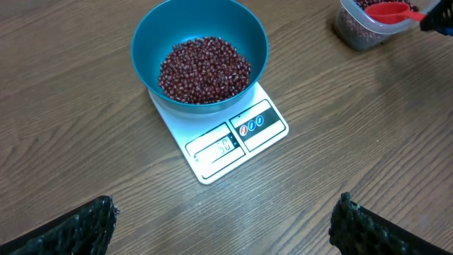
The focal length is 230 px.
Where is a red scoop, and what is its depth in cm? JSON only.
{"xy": [391, 13], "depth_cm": 39.3}
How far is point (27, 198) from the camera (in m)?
0.306
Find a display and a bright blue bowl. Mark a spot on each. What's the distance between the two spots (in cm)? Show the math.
Display: pixel (222, 146), depth ≈ 32.5 cm
Bright blue bowl: pixel (182, 20), depth ≈ 33.1 cm
Difference in the image plane ≈ 19.0 cm
Depth difference = 33.1 - 32.5 = 0.6 cm
Total distance = sqrt(difference in the image plane^2 + depth difference^2) = sqrt(19.0^2 + 0.6^2) = 19.0 cm
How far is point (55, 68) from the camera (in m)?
0.380
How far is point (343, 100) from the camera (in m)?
0.381
